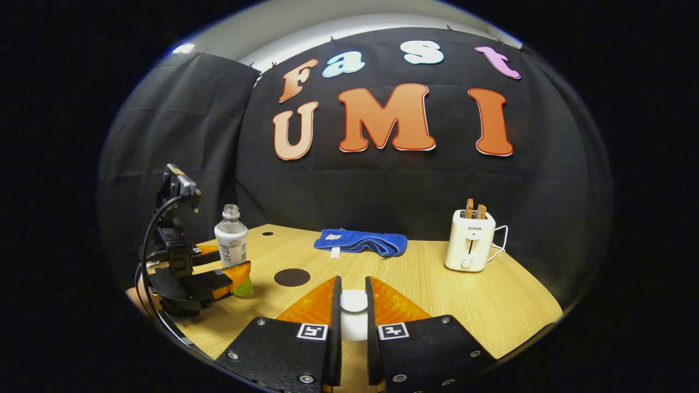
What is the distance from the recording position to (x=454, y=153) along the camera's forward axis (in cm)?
49.0

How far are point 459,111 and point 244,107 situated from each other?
137.5 cm

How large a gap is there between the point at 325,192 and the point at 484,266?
66.2 cm

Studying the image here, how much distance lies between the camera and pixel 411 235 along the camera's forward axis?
634 mm

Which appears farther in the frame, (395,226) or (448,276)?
(395,226)

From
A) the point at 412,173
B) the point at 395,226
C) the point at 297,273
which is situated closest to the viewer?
the point at 297,273

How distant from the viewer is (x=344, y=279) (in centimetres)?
39.2

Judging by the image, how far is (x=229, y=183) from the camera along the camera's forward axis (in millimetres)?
896

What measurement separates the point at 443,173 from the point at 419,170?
0.09 meters

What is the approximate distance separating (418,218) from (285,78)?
1240mm

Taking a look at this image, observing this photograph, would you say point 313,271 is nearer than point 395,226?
Yes

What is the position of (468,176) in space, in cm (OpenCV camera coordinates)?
(39.7, -9.5, 48.5)

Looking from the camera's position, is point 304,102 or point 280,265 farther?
point 304,102

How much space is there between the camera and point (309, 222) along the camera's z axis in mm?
790

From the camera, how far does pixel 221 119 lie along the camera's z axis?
2.605 feet

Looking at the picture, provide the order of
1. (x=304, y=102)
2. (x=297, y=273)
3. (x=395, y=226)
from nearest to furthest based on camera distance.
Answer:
(x=297, y=273)
(x=395, y=226)
(x=304, y=102)

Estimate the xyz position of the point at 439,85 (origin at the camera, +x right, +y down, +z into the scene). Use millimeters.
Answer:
(337, -501, 450)

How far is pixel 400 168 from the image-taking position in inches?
23.33

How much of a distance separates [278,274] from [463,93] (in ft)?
2.96

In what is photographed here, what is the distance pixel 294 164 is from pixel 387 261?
2.064ft

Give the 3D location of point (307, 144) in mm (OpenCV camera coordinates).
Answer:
(-202, -295, 738)

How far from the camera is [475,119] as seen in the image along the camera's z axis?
416 mm

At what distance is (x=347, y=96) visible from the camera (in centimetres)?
63.2
